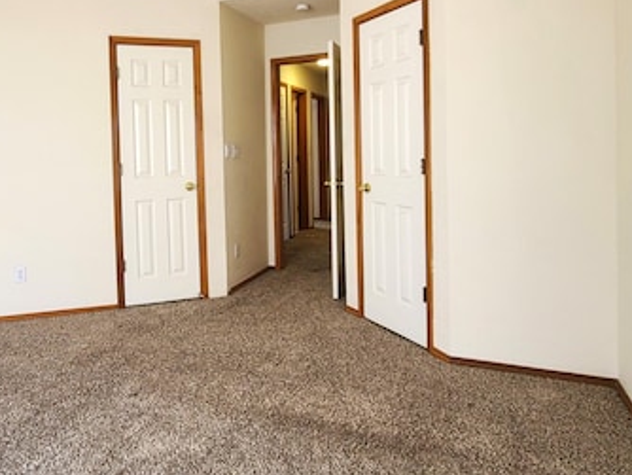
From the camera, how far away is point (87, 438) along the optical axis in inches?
85.5

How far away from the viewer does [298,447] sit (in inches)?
87.6

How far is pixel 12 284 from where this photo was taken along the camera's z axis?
350 centimetres

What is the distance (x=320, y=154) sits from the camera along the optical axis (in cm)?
881

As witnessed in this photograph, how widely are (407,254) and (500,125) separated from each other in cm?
96

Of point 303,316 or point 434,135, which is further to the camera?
point 303,316

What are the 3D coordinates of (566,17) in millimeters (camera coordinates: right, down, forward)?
(1190, -1087, 2683)

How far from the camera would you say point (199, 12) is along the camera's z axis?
3845 millimetres

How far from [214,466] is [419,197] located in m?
1.89

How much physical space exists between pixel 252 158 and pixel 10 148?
6.87 ft

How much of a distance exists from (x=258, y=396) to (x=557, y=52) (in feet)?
7.28

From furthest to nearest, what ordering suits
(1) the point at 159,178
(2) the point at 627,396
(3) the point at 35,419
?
(1) the point at 159,178 → (2) the point at 627,396 → (3) the point at 35,419

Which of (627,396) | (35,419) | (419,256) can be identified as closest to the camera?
(35,419)

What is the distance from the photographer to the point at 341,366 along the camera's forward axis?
10.0 ft

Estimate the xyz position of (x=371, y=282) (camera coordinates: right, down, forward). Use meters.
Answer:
(0.34, 0.28, 3.80)

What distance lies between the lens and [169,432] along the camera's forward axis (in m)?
2.26

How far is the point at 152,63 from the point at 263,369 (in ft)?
7.85

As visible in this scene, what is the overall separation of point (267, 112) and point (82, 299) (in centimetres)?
251

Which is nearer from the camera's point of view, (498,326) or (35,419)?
(35,419)

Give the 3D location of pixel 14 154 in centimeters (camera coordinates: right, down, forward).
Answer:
(-215, -58, 336)

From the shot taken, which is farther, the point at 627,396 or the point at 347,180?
the point at 347,180

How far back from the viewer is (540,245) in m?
2.92

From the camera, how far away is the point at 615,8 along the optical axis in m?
2.62
